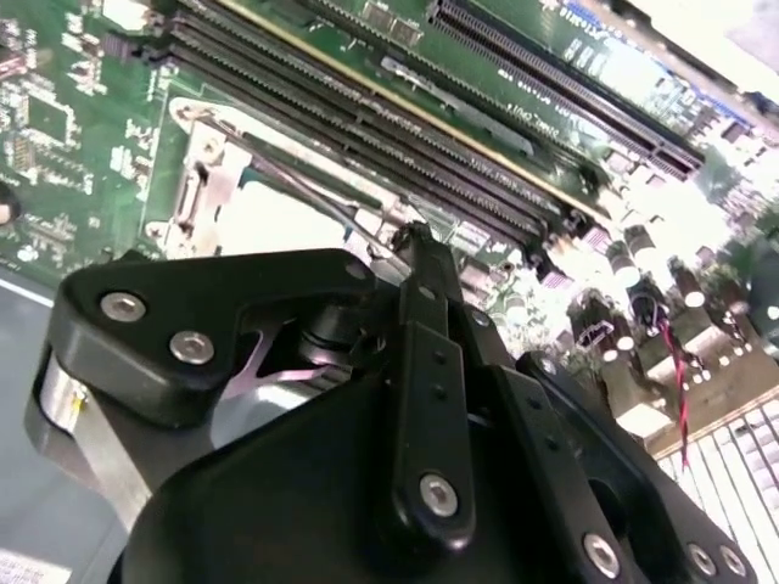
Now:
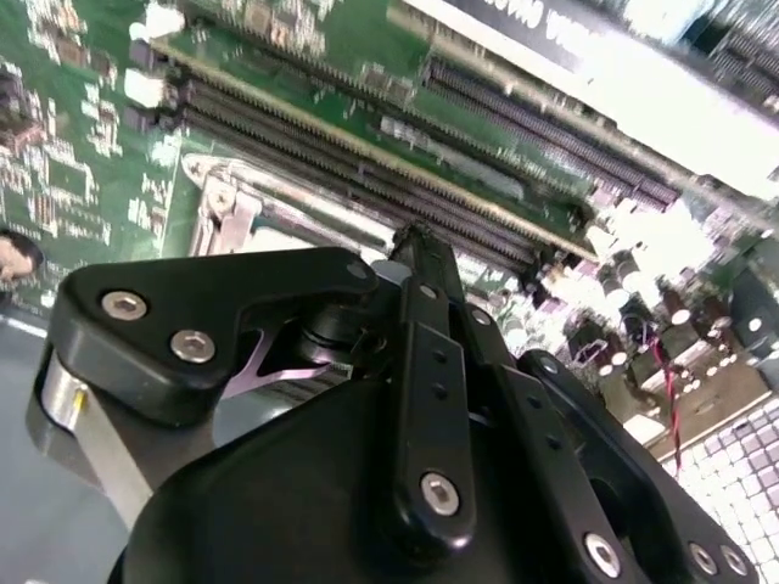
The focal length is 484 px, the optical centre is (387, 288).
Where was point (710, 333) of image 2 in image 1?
[724, 320]
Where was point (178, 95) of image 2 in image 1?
[163, 23]
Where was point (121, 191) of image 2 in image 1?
[103, 136]
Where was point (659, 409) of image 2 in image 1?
[664, 400]
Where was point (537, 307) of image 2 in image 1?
[541, 280]
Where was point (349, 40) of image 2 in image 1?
out of view
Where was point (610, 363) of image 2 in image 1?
[615, 348]
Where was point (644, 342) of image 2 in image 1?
[654, 324]
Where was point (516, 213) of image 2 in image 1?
[525, 166]
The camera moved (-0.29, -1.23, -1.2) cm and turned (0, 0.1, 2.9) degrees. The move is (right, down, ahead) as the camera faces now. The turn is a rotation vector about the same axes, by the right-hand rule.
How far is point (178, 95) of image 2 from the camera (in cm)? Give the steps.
Same point in image 1: (163, 23)
Lens distortion: small
Corrected for the turn = (163, 23) rotated by (0, -0.1, -2.9) degrees = (149, 34)
Disparity in y = 34 - 95 = -61 px
Pixels from centre = 34 - 288 = -254 px
Depth = (focal length * move down - pixels from centre * move ahead) / disparity = (484 * (-1.23) - (-254) * (-1.2)) / (-61) = (-595.32 - 304.8) / (-61) = -900.12 / (-61) = 14.8 cm
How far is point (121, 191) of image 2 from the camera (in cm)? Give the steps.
Same point in image 1: (103, 136)
Lens distortion: small
Corrected for the turn = (103, 136) rotated by (0, -0.1, -2.9) degrees = (95, 150)
Disparity in y = 150 - 191 = -41 px
Pixels from centre = 150 - 288 = -138 px
Depth = (focal length * move down - pixels from centre * move ahead) / disparity = (484 * (-1.23) - (-138) * (-1.2)) / (-41) = (-595.32 - 165.6) / (-41) = -760.92 / (-41) = 18.6 cm
